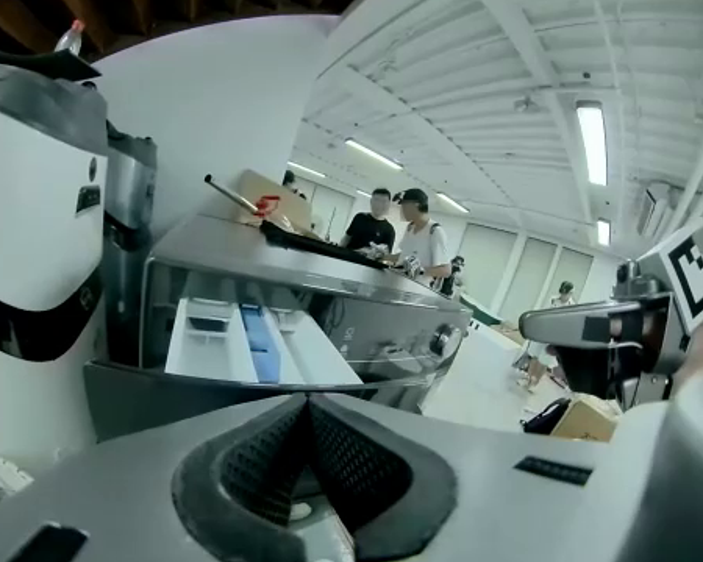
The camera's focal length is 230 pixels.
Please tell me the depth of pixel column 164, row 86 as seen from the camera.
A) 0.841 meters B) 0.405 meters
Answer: A
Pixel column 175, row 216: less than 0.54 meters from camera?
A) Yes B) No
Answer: B
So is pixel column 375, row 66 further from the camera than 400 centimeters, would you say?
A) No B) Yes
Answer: A
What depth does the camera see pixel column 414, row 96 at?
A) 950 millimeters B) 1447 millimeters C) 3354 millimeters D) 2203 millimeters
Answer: D
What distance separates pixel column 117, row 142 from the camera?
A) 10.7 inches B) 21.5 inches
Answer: B
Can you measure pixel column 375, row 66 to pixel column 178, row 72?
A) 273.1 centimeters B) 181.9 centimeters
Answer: B
